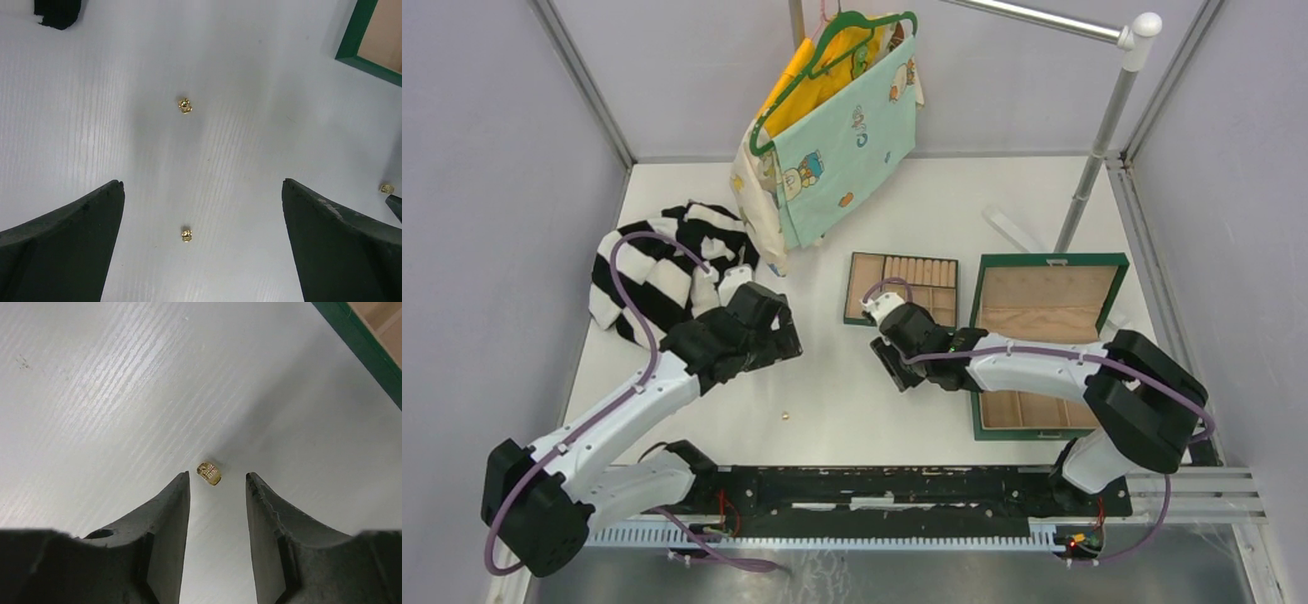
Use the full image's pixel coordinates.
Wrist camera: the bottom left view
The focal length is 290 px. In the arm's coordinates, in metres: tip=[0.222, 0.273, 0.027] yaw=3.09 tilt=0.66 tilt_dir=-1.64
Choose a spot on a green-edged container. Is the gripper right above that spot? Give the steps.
Green-edged container: at (395, 368)
Going straight down, the gripper lands at: (217, 467)
Gap right in the picture ≈ 0.081 m
Gap up in the picture ≈ 0.054 m
Picture right, in the arm's axes = (cos(yaw), sin(yaw)) = (cos(3.09), sin(3.09)) = (-0.999, 0.052)
Picture up, in the arm's axes = (-sin(yaw), cos(yaw)) = (-0.052, -0.999)
Move = gap right × picture right + gap up × picture up = 0.081 × (-0.999, 0.052) + 0.054 × (-0.052, -0.999) = (-0.084, -0.050) m
Goal = tip + move = (0.222, 0.273) + (-0.084, -0.050) = (0.138, 0.223) m
Distance to move = √((-0.084)² + (-0.050)²) = 0.098 m
Lined up (within 0.02 m)? 0.098 ≥ 0.02, so no
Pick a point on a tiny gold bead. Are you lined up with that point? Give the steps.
Tiny gold bead: at (209, 473)
Going straight down, the gripper lands at: (217, 467)
Gap right in the picture ≈ -0.005 m
Gap up in the picture ≈ -0.003 m
Picture right, in the arm's axes = (cos(yaw), sin(yaw)) = (cos(3.09), sin(3.09)) = (-0.999, 0.052)
Picture up, in the arm's axes = (-sin(yaw), cos(yaw)) = (-0.052, -0.999)
Move = gap right × picture right + gap up × picture up = -0.005 × (-0.999, 0.052) + (-0.003) × (-0.052, -0.999) = (0.005, 0.003) m
Goal = tip + move = (0.222, 0.273) + (0.005, 0.003) = (0.227, 0.276) m
Distance to move = √(0.005² + 0.003²) = 0.006 m
Lined up (within 0.02 m)? 0.006 < 0.02, so yes
